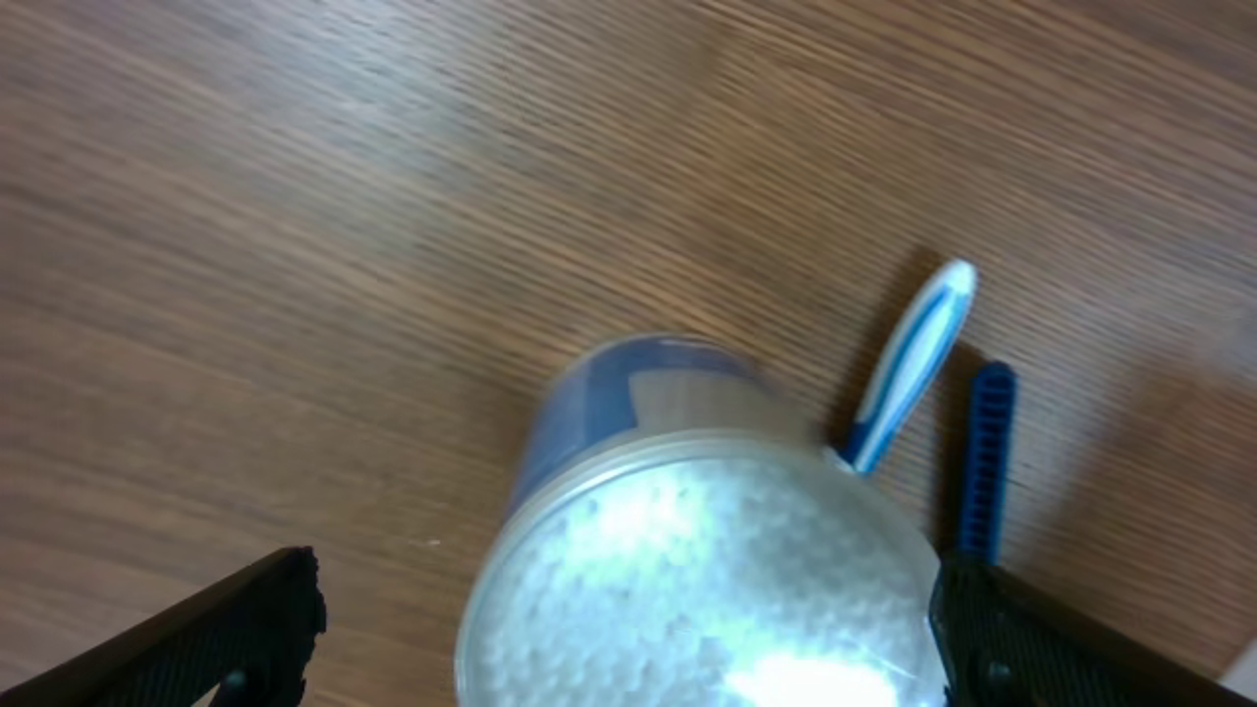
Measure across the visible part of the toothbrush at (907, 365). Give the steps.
Actual size: about 1.5 cm
Edge pixels: (883, 351), (932, 380)
Size in the image = sqrt((932 - 883)^2 + (380 - 351)^2) = 57 px
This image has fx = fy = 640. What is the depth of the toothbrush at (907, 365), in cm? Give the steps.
Depth = focal length * actual size / size in the image = 640 * 1.5 / 57 = 16.8 cm
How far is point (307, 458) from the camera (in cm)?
17.8
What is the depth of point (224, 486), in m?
0.179
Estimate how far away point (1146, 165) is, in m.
0.166
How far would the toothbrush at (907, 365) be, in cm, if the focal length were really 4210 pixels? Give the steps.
Depth = focal length * actual size / size in the image = 4210 * 1.5 / 57 = 110.8 cm
